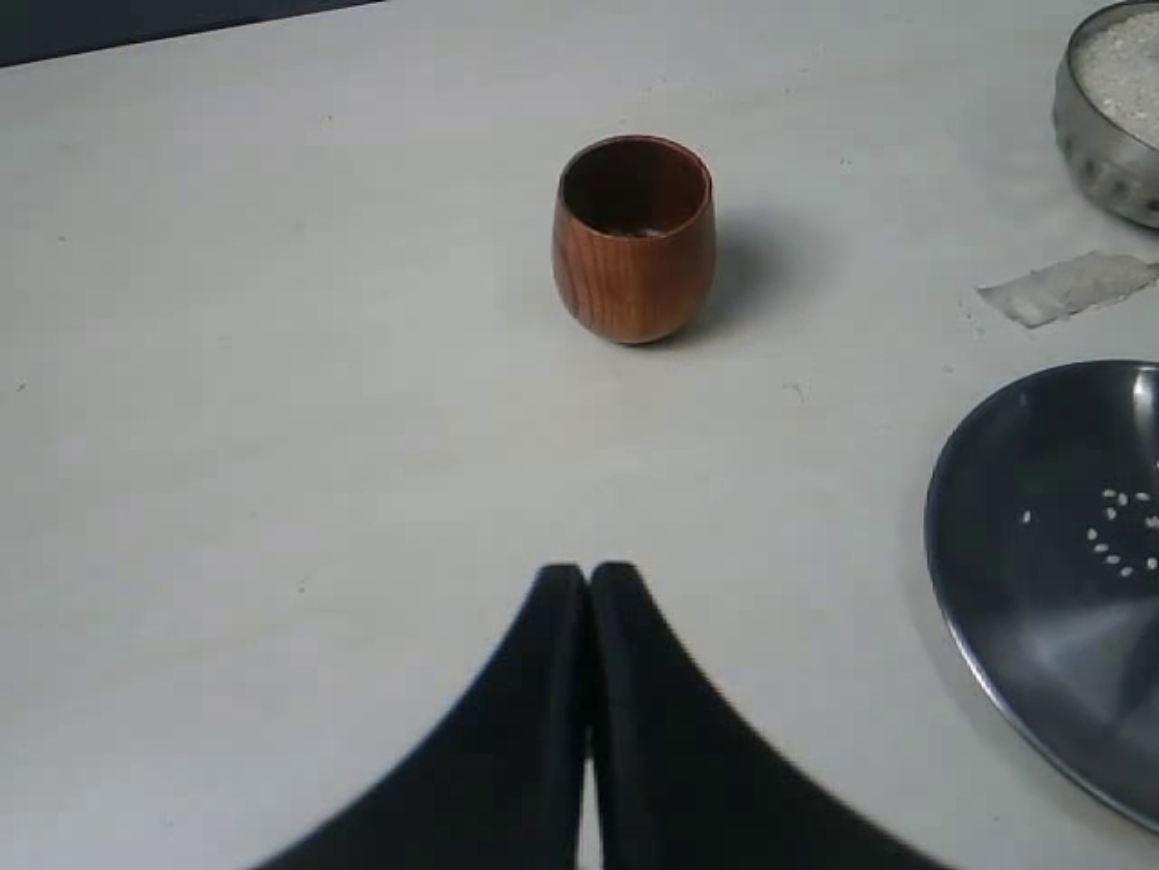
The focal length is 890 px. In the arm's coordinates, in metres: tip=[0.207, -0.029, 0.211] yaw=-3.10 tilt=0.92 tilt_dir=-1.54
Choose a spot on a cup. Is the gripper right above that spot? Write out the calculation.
Cup: at (631, 245)
Spot straight below the gripper: (571, 833)
Offset right in the picture ≈ 0.023 m
Offset up in the picture ≈ 0.206 m
Picture right, in the arm's axes = (cos(yaw), sin(yaw)) = (cos(-3.10), sin(-3.10)) = (-0.999, -0.042)
Picture up, in the arm's axes = (-sin(yaw), cos(yaw)) = (0.042, -0.999)
Move = offset right × picture right + offset up × picture up = 0.023 × (-0.999, -0.042) + 0.206 × (0.042, -0.999) = (-0.014, -0.207) m
Target = tip + move = (0.207, -0.029) + (-0.014, -0.207) = (0.193, -0.236) m
Length of the move = √((-0.014)² + (-0.207)²) = 0.207 m
Lined up (within 0.02 m)? 0.207 ≥ 0.02, so no
